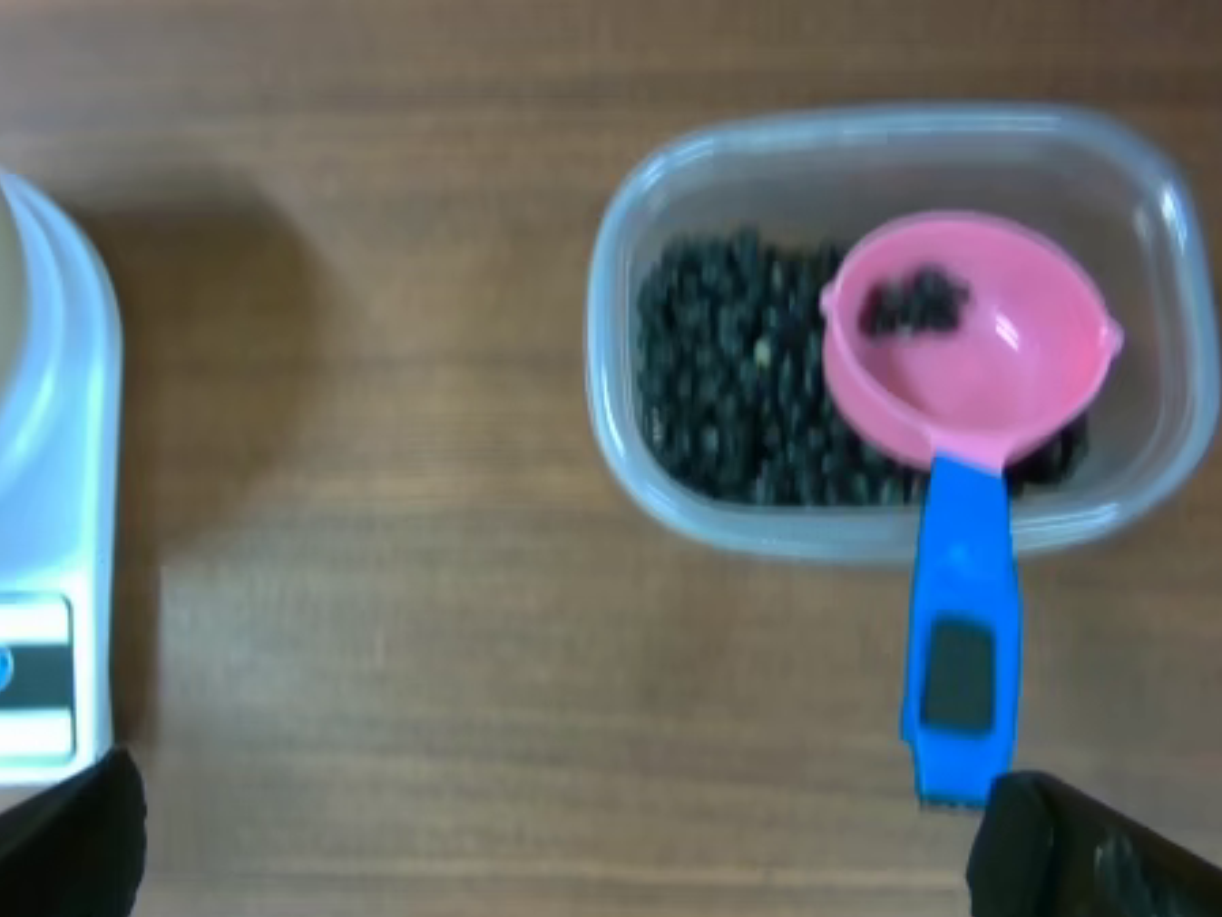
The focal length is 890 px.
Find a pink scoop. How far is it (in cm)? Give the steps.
Location: (967, 393)
Opposite edges: (862, 242), (1052, 433)
Apparent size = √((1052 − 862)² + (433 − 242)²) = 269 px
Physical size ≈ 7.4 cm
Depth = focal length × physical size ÷ apparent size = 890 × 7.4 ÷ 269 = 24.5 cm
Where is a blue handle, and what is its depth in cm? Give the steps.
Location: (967, 602)
Opposite edges: (952, 804), (980, 468)
Apparent size = √((980 − 952)² + (804 − 468)²) = 337 px
Physical size ≈ 8.1 cm
Depth = focal length × physical size ÷ apparent size = 890 × 8.1 ÷ 337 = 21.4 cm
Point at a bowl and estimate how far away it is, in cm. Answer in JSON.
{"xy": [809, 175], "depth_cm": 25.2}
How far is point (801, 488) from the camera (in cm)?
26.2
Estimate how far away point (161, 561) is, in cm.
31.1
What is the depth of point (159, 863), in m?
0.296
